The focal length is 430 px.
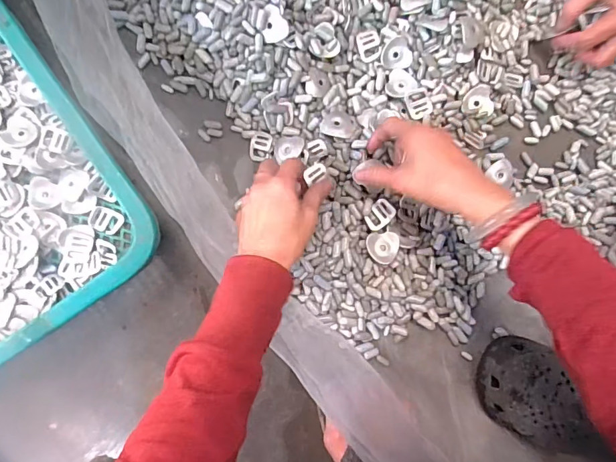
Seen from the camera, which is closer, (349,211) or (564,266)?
(564,266)

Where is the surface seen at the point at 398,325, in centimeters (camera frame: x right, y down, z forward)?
(10.0, 10.5, 47.2)

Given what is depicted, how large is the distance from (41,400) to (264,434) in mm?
246

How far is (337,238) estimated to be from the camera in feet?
1.501

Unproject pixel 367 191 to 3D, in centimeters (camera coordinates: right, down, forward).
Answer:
(6.5, -4.3, 46.3)

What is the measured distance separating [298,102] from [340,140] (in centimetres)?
6.2

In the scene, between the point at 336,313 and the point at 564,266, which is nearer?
the point at 564,266

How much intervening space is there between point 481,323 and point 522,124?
0.775 ft

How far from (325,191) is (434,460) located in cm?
28.8

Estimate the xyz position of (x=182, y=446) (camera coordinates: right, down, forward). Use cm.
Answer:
(-8.0, 13.7, 27.0)

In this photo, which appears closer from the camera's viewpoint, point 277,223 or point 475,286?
point 277,223

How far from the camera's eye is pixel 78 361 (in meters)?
0.465

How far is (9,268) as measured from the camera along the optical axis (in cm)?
43.9

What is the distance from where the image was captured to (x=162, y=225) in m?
0.471

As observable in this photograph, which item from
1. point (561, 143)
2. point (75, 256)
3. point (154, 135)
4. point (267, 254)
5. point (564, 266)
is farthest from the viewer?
point (561, 143)

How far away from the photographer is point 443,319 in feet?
1.586

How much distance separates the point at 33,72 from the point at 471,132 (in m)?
0.441

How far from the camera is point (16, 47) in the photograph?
35.4 centimetres

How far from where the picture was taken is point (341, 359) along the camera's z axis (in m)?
0.436

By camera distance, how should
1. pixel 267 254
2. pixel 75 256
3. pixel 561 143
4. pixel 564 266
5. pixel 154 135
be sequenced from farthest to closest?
pixel 561 143, pixel 75 256, pixel 154 135, pixel 267 254, pixel 564 266

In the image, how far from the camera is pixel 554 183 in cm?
49.6

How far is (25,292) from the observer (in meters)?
0.447

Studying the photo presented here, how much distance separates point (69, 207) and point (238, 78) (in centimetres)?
23.0
